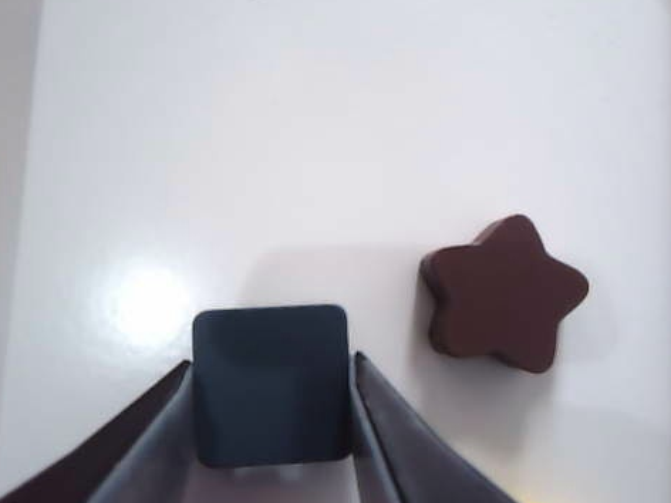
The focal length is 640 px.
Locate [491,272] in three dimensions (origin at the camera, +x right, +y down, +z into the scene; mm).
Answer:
(32, 4, 135)

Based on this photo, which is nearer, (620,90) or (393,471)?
(393,471)

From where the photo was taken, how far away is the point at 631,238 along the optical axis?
14.5 cm

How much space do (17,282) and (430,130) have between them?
9.9cm

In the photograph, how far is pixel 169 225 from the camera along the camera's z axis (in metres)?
0.144

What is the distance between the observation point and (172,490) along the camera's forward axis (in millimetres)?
106

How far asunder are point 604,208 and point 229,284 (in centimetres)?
8.5

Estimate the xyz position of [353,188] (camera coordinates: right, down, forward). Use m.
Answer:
(0.004, -0.014, 0.146)

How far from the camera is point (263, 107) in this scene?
0.146 metres

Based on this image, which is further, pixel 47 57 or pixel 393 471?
pixel 47 57

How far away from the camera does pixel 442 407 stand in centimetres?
14.3

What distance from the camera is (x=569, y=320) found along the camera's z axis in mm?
144

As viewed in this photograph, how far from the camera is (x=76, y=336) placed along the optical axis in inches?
5.62

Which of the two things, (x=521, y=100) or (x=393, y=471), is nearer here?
(x=393, y=471)

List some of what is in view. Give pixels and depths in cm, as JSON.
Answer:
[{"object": "worktop", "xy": [276, 107], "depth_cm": 14.6}, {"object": "cube", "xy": [272, 382], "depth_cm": 12.7}, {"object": "star", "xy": [503, 293], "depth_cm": 13.5}]

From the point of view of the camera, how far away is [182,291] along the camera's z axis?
14.4 cm
